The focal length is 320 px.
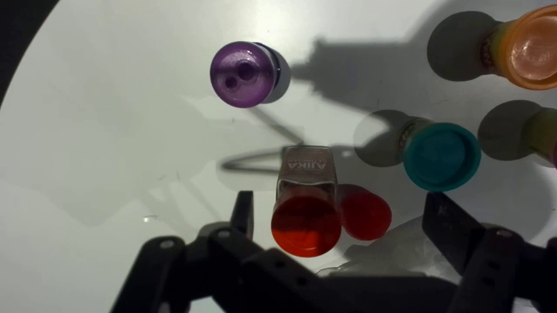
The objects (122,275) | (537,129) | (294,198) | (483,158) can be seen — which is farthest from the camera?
(122,275)

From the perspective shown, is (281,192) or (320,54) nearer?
(281,192)

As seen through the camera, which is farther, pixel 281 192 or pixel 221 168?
pixel 221 168

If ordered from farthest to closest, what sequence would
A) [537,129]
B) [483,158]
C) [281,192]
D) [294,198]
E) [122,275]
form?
[122,275] > [483,158] > [537,129] > [281,192] > [294,198]

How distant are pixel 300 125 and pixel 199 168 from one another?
105 mm

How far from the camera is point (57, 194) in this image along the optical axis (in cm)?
33.0

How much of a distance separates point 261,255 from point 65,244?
0.350 m

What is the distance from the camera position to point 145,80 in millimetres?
282

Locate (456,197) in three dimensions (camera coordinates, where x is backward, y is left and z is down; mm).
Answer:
(-290, -160, 35)

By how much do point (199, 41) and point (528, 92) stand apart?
27.0cm

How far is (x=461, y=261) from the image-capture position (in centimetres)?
12.8

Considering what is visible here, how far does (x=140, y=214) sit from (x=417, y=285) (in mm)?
298

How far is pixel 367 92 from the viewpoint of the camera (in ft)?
0.878

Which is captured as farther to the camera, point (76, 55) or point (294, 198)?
point (76, 55)

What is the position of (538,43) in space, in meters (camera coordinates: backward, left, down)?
(-0.199, -0.161, -0.072)

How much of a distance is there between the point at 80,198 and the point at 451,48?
0.372m

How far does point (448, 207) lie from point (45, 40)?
13.29 inches

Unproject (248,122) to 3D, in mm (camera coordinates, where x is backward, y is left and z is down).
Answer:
(-286, 28, -32)

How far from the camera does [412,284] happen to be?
0.093 metres

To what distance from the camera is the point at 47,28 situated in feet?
0.908

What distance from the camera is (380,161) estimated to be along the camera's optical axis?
285 millimetres

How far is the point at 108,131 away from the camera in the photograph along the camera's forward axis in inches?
11.87

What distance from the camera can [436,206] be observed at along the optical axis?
0.483 ft
